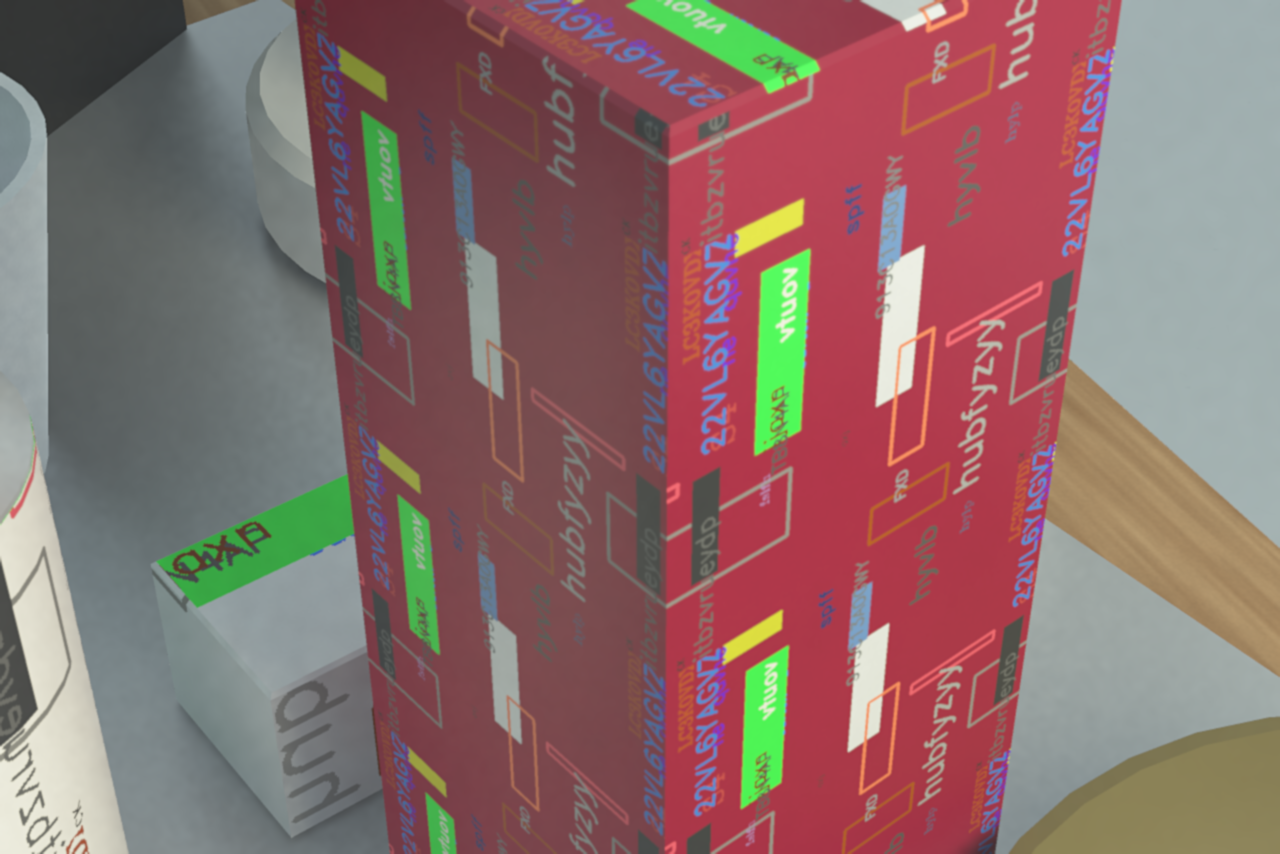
- What depth would a depth sensor at the camera report for the spot at pixel (509, 658)?
A) 56.1cm
B) 30.0cm
- B)
- Tell me the distance from the viewpoint to the spot at pixel (1132, 686).
A) 43.1cm
B) 81.7cm
- A)
- hey which is further back, the spot at pixel (1217, 351) or the spot at pixel (87, 1)
A) the spot at pixel (87, 1)
B) the spot at pixel (1217, 351)
- B)
